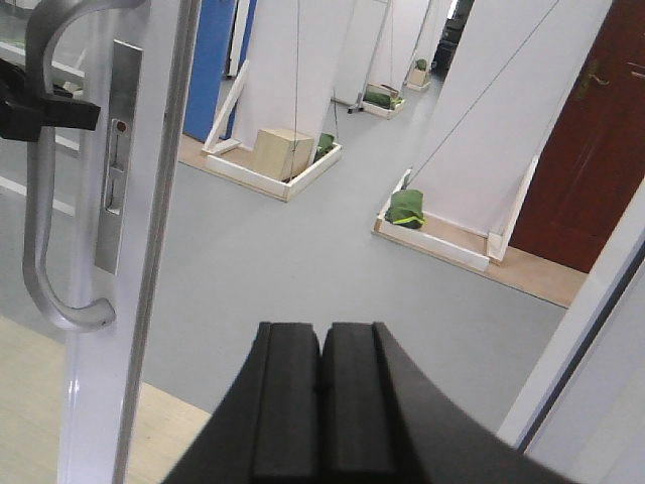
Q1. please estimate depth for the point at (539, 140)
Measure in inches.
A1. Maybe 111.0 inches.

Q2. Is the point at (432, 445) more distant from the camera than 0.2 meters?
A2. No

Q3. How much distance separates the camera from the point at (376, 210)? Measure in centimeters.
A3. 302.6 centimeters or so.

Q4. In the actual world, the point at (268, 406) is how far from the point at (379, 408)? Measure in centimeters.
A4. Looks like 1.9 centimeters.

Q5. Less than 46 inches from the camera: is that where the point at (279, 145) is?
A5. No

